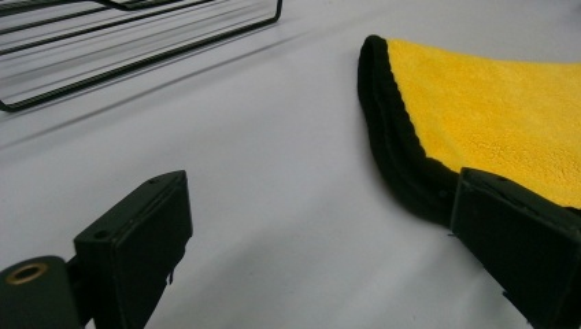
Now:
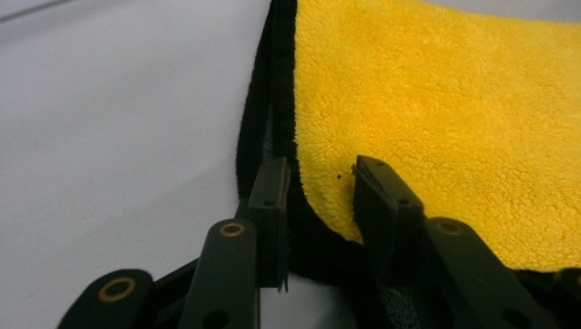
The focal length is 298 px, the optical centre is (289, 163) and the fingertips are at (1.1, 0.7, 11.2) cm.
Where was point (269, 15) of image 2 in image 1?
[361, 59]
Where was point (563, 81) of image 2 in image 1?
[576, 98]
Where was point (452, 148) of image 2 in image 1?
[511, 137]
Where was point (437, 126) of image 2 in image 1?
[496, 125]
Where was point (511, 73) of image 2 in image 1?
[537, 94]
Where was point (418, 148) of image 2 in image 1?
[487, 138]
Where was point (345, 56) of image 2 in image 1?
[425, 85]
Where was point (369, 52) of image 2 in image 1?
[437, 83]
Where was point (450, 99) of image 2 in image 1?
[499, 110]
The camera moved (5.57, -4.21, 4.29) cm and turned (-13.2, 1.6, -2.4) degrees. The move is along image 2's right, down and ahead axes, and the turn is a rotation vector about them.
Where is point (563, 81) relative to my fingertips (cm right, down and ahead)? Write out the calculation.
Match in image 1: (576, 98)
Lens distortion: small
With the camera's turn undone = (576, 98) rotated by (13.2, -1.6, 2.4) degrees = (585, 37)
Shift in y = 37 - 81 = -44 px
Pixels from centre = 37 - 163 = -126 px
Depth = (focal length * move down - pixels from centre * move ahead) / shift = (298 * (-4.21) - (-126) * 4.29) / (-44) = (-1254.58 - (-540.54)) / (-44) = -714.04 / (-44) = 16.2 cm
Right of the camera: about 15.1 cm
Down from the camera: about -4.5 cm
From the fingertips = (right, down, depth) - fingertips = (15.1, -4.5, 16.2) - (1.1, 0.7, 11.2) = (14.0, -5.2, 5.0) cm
Would closing now pinch that exact spot? no
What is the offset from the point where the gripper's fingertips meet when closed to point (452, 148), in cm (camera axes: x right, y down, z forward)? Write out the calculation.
Match in image 1: (511, 137)
Lens distortion: small
With the camera's turn undone = (511, 137) rotated by (13.2, -1.6, 2.4) degrees = (510, 76)
Shift in y = 76 - 148 = -72 px
Pixels from centre = 76 - 163 = -87 px
Depth = (focal length * move down - pixels from centre * move ahead) / shift = (298 * (-4.21) - (-87) * 4.29) / (-72) = (-1254.58 - (-373.23)) / (-72) = -881.35 / (-72) = 12.2 cm
Right of the camera = (x - centre x) * depth / focal length = (452 - 289) * 12.2 / 298 = 6.7 cm
Down from the camera = (y - centre y) * depth / focal length = (148 - 163) * 12.2 / 298 = -0.6 cm
From the fingertips = (right, down, depth) - fingertips = (6.7, -0.6, 12.2) - (1.1, 0.7, 11.2) = (5.6, -1.3, 1.0) cm
Would closing now pinch that exact spot? no
